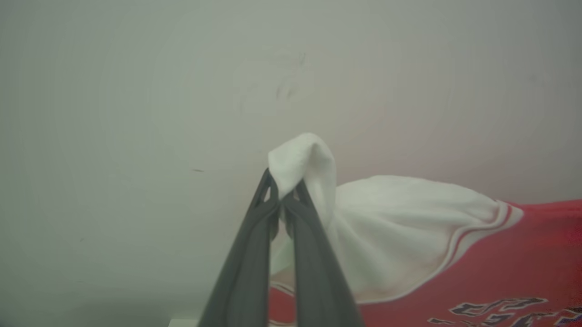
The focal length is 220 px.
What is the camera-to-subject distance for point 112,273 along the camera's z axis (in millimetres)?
330

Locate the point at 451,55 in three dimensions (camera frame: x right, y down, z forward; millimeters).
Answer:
(161, -100, 216)

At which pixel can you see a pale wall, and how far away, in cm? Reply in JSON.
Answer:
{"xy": [137, 91], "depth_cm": 26.4}

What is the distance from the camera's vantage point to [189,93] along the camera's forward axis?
259 mm

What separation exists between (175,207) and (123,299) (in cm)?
20.7

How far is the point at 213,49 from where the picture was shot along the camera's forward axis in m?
0.24

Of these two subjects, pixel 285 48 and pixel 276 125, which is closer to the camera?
pixel 285 48

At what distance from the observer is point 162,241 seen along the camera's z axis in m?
0.32

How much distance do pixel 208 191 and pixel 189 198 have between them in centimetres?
2.8

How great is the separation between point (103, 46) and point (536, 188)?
55.5 cm

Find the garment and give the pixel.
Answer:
(500, 255)

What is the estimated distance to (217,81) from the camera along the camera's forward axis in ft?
0.82

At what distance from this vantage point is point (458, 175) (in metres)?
0.27

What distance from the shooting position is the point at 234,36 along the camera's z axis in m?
0.23

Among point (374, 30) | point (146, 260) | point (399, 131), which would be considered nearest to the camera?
point (374, 30)

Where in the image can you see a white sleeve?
(408, 218)

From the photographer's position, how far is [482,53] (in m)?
0.21

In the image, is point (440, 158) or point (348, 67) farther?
point (440, 158)

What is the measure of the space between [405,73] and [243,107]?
0.18 meters

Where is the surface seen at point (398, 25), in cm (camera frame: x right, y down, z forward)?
(10.5, -12.6, 21.1)
